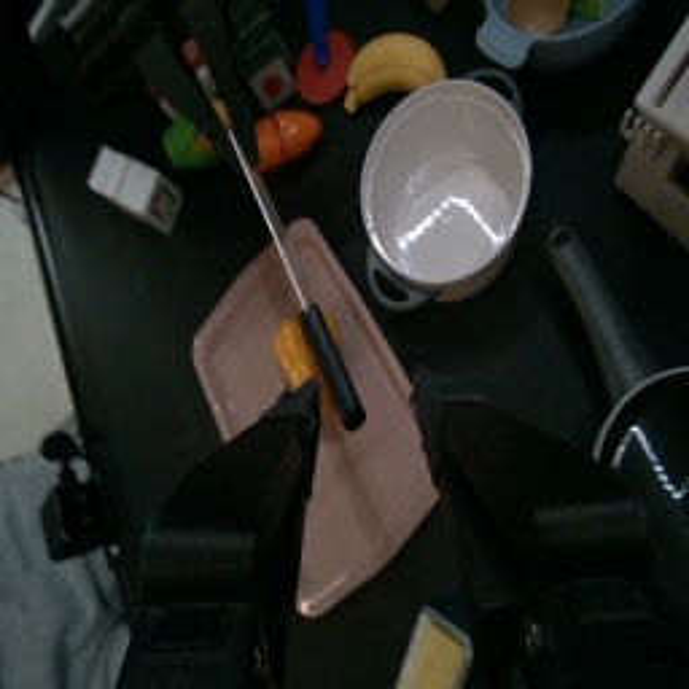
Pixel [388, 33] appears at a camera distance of 37.7 centimeters.
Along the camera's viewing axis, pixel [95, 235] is 49.0 centimeters out.
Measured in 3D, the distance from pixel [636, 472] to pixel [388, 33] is 32.5 centimeters.
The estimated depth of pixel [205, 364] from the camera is 39.3 centimeters.
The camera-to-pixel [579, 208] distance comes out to 30.4 centimeters.
